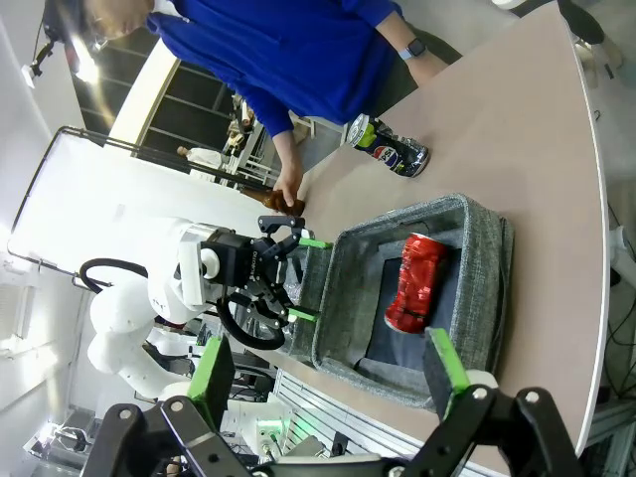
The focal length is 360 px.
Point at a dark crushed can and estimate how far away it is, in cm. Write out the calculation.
Position in the image: (404, 156)
Endpoints: (352, 125), (424, 168)
Apparent size = sqrt((424 - 352)**2 + (168 - 125)**2) = 84 px
Real size ~ 13.3 cm
Distance = focal length * real size / apparent size = 360 * 13.3 / 84 = 57.0 cm
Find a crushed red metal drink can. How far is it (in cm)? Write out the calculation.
Position in the image: (407, 313)
Endpoints: (402, 331), (429, 237)
Apparent size = sqrt((429 - 402)**2 + (331 - 237)**2) = 98 px
Real size ~ 12.3 cm
Distance = focal length * real size / apparent size = 360 * 12.3 / 98 = 45.2 cm
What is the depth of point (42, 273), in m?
3.03
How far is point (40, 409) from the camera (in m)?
2.93
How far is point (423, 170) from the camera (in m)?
0.56
